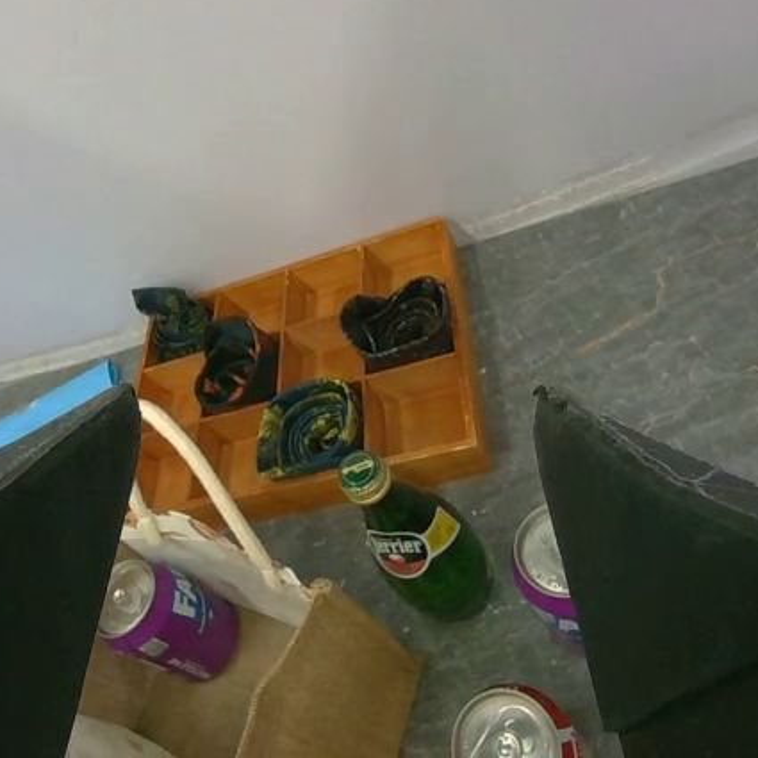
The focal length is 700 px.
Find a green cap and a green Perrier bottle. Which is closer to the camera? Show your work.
Green cap: at (364, 477), depth ≈ 37.4 cm
Green Perrier bottle: at (427, 552), depth ≈ 41.1 cm
Depths: 37.4 < 41.1
Answer: green cap
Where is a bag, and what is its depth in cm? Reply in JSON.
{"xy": [320, 682], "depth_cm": 38.8}
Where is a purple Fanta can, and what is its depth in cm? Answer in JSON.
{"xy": [161, 619], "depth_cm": 47.4}
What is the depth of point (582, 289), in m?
0.620
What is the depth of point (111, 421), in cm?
13.2
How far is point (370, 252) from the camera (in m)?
0.710
